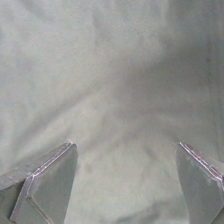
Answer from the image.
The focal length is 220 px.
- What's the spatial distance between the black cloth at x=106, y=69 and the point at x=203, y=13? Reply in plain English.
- Straight-line distance, the black cloth at x=106, y=69 to the point at x=203, y=13: 9.8 centimeters.
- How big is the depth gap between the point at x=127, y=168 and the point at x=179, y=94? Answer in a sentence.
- How much farther the point at x=127, y=168 is than the point at x=179, y=94 from the camera: 3.4 centimeters.
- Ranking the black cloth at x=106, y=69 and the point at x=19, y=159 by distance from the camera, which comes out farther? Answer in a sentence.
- Of the black cloth at x=106, y=69 and the point at x=19, y=159, the one sitting further away is the point at x=19, y=159.
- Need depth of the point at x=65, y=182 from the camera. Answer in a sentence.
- The depth of the point at x=65, y=182 is 12.3 centimeters.
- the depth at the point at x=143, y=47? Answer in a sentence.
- The distance between the lens and the point at x=143, y=47 is 19.5 centimeters.
